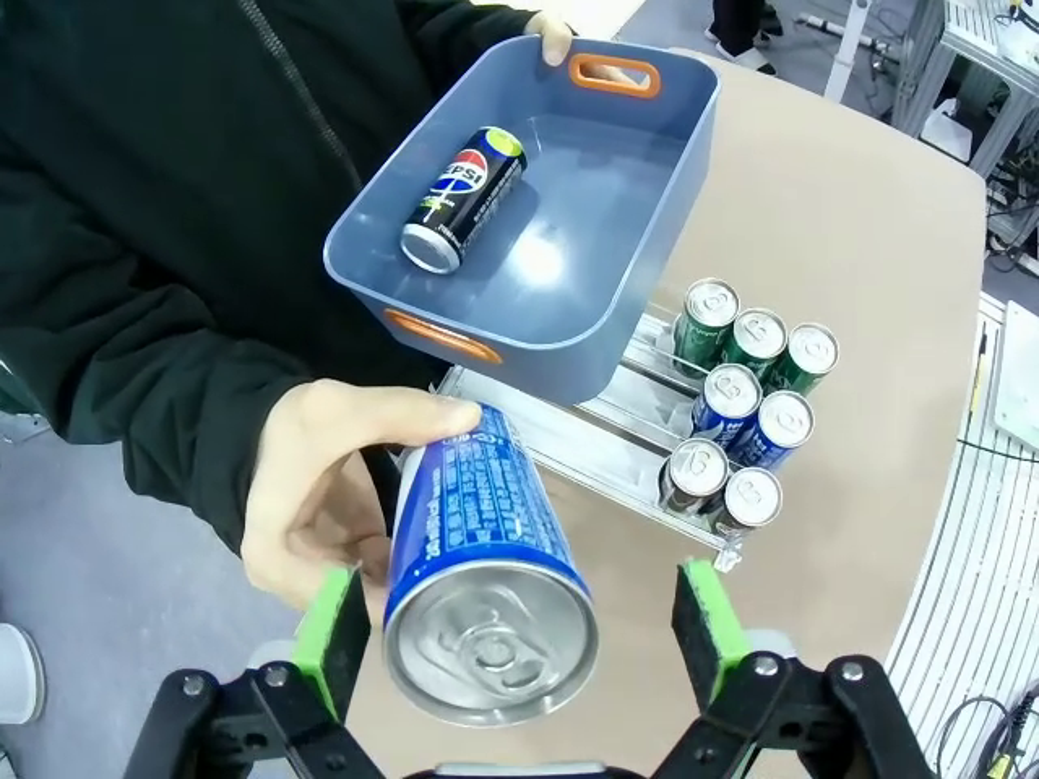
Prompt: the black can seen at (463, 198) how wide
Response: Around 1.8 inches.

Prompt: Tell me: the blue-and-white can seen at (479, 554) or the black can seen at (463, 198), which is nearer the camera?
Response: The blue-and-white can.

